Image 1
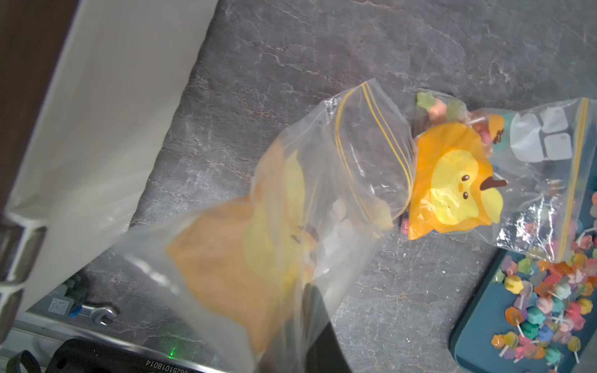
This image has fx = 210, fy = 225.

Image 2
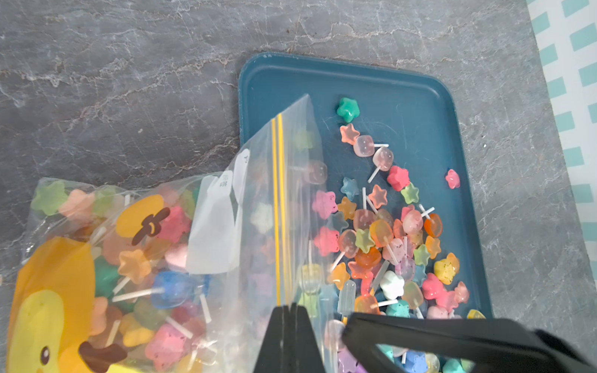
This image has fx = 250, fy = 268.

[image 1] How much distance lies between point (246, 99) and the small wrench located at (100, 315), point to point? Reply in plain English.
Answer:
The distance separating point (246, 99) and the small wrench located at (100, 315) is roughly 25.2 cm.
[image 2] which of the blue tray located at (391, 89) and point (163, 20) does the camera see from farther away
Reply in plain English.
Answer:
Of the two, the blue tray located at (391, 89) and point (163, 20), the farther is the blue tray located at (391, 89).
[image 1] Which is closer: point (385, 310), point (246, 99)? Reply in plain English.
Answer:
Looking at point (385, 310) and point (246, 99), what sits nearer the lens is point (246, 99).
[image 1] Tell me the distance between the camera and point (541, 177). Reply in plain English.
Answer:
The range from the camera to point (541, 177) is 23.4 cm.
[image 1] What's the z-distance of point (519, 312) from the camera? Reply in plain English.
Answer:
Point (519, 312) sits 31.6 cm from the camera.
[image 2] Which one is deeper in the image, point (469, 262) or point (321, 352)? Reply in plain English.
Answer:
From the camera's viewpoint, the farther of point (321, 352) and point (469, 262) is point (469, 262).
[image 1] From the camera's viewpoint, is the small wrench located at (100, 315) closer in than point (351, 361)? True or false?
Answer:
True
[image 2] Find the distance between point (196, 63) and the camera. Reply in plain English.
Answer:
Relative to the camera, point (196, 63) sits at a depth of 21.7 cm.
